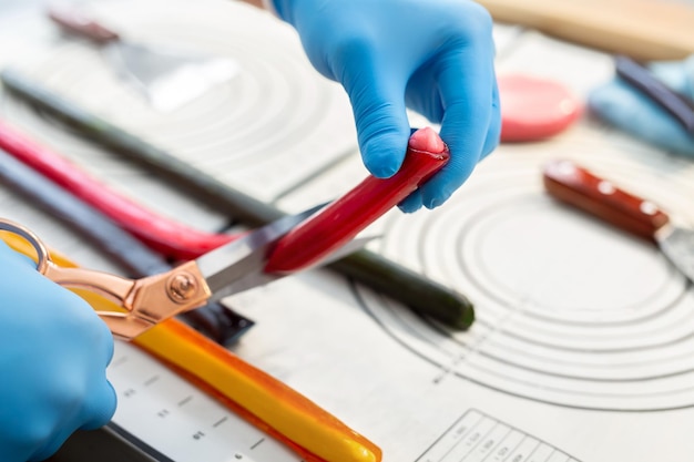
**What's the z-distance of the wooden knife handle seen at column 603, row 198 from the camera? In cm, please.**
About 97.4 centimeters

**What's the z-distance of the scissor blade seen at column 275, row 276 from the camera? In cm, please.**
About 83.5 centimeters

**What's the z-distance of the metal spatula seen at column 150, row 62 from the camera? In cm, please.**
About 118.4 centimeters

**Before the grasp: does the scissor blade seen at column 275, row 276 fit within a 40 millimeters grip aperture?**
Yes

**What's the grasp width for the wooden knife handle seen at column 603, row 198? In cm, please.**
About 2.8 centimeters

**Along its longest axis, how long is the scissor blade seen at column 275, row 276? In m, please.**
About 0.117 meters

